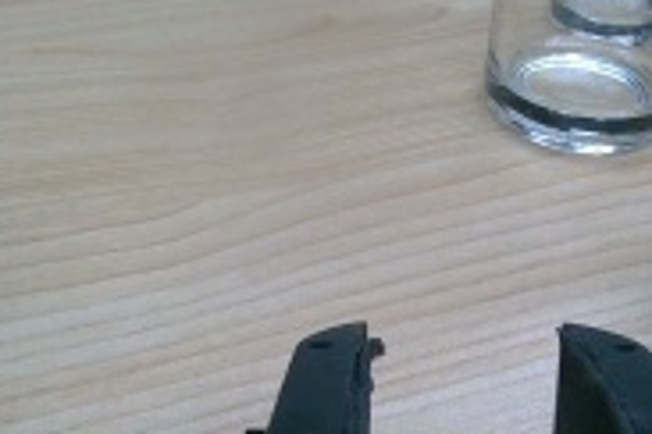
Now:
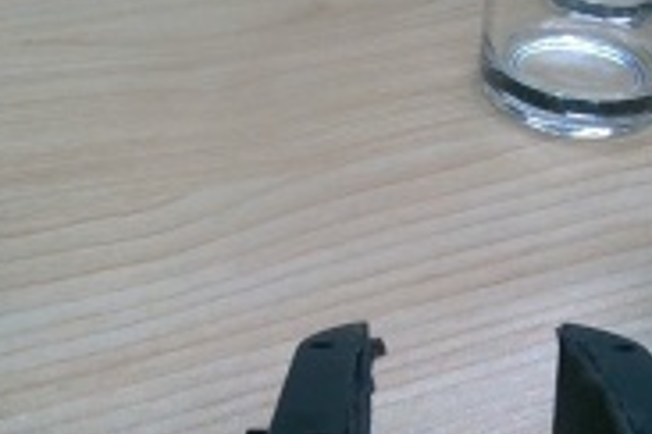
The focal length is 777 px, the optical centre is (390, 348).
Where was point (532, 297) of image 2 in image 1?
[536, 310]
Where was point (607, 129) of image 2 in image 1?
[610, 147]
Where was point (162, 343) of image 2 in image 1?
[169, 351]
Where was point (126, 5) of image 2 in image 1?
[135, 16]
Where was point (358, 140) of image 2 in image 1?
[364, 153]
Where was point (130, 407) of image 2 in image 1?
[137, 414]
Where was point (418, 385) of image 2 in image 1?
[424, 397]
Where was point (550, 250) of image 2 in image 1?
[554, 265]
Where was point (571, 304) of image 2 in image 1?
[575, 318]
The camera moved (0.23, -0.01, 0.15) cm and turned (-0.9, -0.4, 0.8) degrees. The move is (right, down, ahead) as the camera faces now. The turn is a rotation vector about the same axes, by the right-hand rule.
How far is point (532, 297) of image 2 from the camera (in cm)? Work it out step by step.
Match in image 1: (536, 310)
Lens distortion: small
With the camera's turn undone = (536, 310) rotated by (0.9, 0.4, -0.8) degrees = (541, 296)
Disparity in x = 541 − 532 = 9 px, too small to triangulate
Depth by eye ≈ 17.2 cm
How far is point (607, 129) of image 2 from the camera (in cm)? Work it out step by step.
Match in image 1: (610, 147)
Lens distortion: small
With the camera's turn undone = (610, 147) rotated by (0.9, 0.4, -0.8) degrees = (614, 130)
Disparity in x = 614 − 607 = 7 px, too small to triangulate
Depth by eye ≈ 21.2 cm
